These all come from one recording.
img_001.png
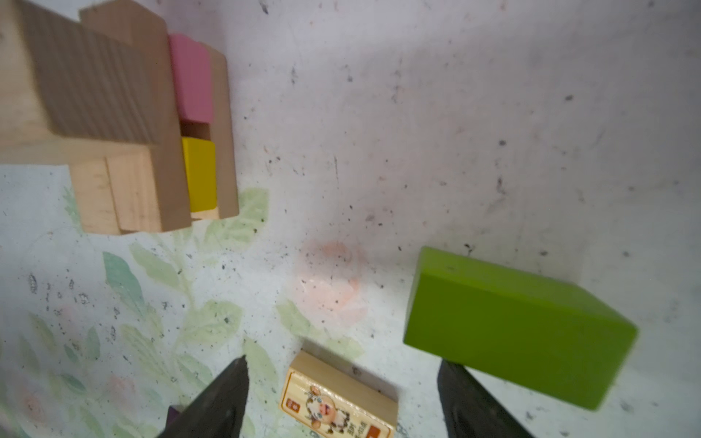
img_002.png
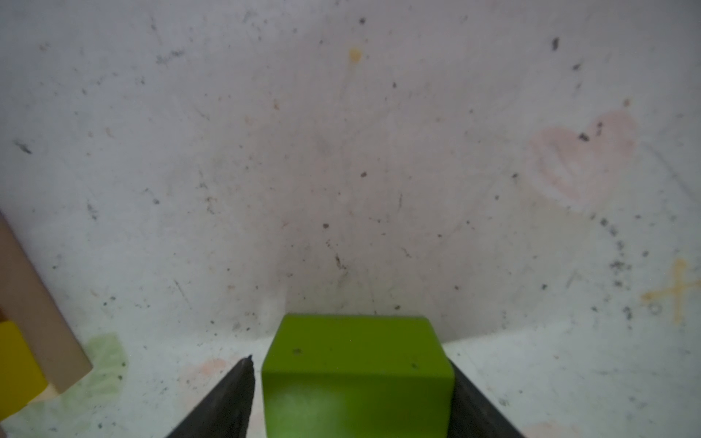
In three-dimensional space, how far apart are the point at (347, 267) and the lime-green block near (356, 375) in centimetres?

3.6 centimetres

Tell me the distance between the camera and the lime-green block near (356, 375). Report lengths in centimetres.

7.6 centimetres

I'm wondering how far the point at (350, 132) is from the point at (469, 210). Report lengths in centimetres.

5.2 centimetres

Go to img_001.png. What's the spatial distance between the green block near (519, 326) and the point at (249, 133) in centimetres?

13.6 centimetres

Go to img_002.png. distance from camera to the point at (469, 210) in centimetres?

9.2 centimetres

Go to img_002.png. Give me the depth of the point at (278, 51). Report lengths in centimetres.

8.2 centimetres

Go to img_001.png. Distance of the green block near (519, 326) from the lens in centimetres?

7.7 centimetres

